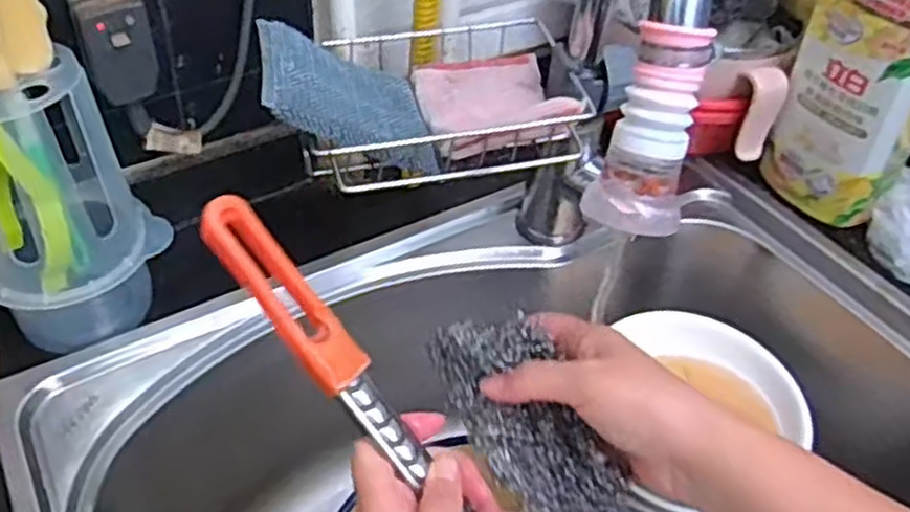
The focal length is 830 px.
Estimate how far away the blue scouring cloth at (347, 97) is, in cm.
50.1
